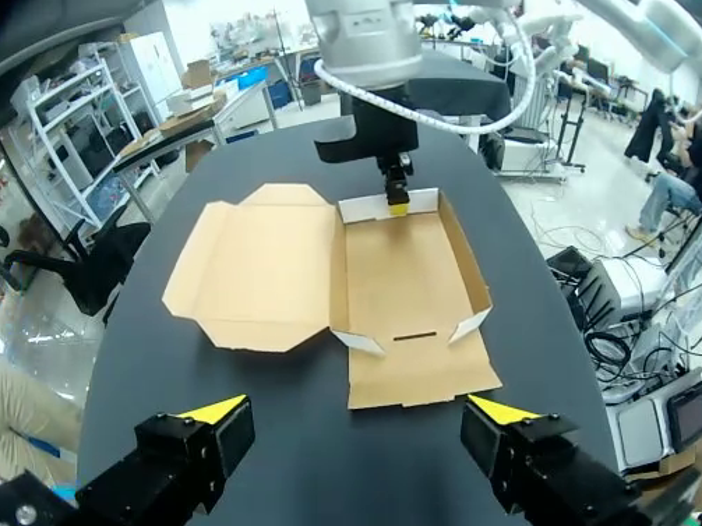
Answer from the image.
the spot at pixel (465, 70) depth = 113.7 centimetres
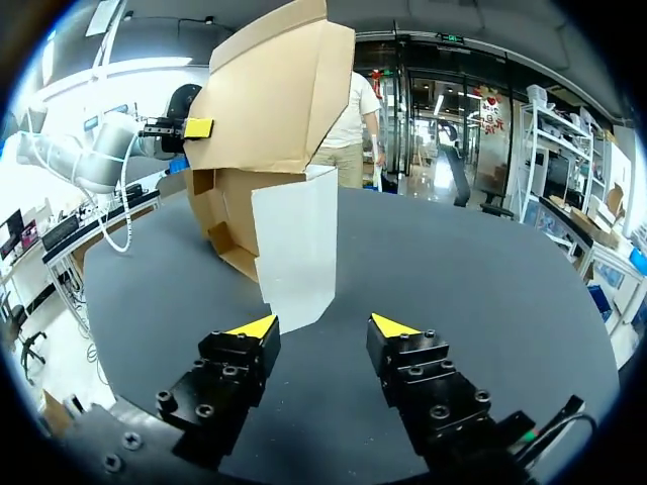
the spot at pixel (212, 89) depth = 18.1 centimetres
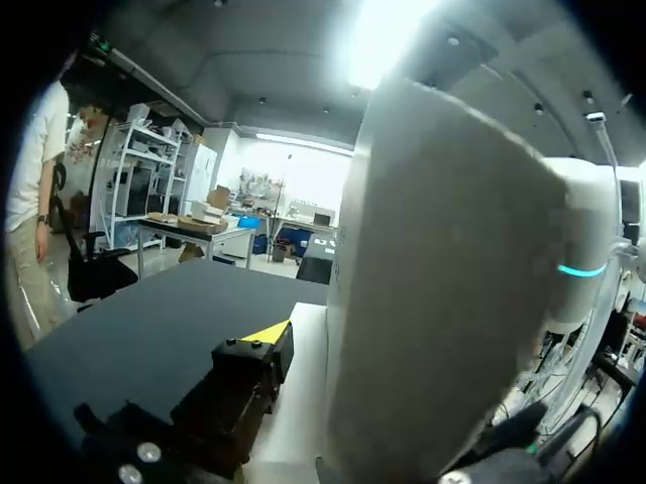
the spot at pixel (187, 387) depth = 18.9 centimetres
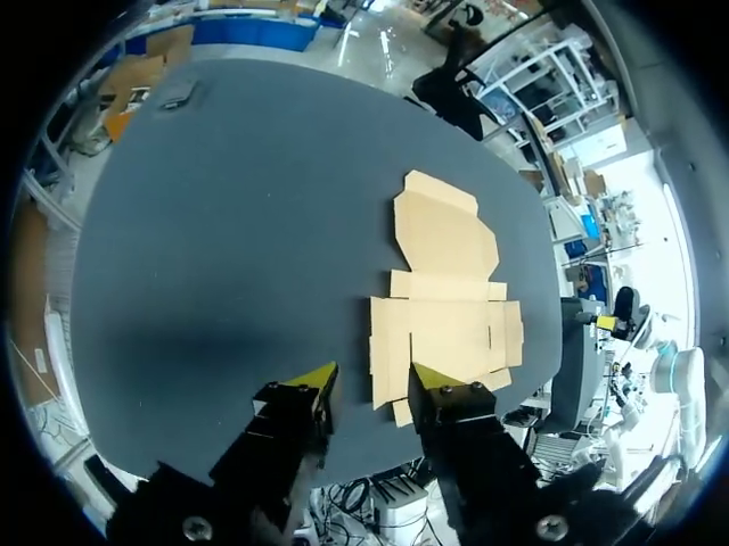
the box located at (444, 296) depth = 37.2 centimetres
